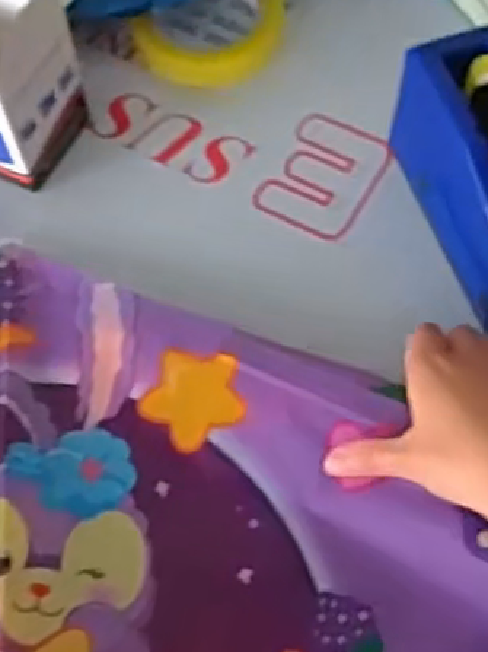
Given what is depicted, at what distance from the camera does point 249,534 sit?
55.9cm

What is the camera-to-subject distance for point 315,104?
2.307 ft

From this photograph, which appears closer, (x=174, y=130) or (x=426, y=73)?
(x=426, y=73)

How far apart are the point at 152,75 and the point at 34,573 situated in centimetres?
37.3

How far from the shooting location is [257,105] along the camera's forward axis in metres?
0.707

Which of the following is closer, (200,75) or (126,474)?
(126,474)

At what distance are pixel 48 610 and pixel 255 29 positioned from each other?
1.428ft

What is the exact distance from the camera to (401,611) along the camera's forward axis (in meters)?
0.534

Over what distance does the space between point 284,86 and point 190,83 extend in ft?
0.229

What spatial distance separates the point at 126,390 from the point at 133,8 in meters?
0.301

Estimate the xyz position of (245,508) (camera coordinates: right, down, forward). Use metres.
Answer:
(0.000, 0.103, 0.565)

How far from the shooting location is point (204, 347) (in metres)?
0.594

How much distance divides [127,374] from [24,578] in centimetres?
13.4

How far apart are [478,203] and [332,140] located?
0.493 ft

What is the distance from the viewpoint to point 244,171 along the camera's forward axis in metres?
0.682

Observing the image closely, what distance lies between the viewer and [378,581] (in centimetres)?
54.1

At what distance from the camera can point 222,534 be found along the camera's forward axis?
560 mm

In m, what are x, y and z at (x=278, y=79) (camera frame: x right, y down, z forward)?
(0.025, -0.179, 0.713)

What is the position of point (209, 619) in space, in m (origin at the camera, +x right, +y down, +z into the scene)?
(-0.019, 0.159, 0.540)

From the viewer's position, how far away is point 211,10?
0.743 m
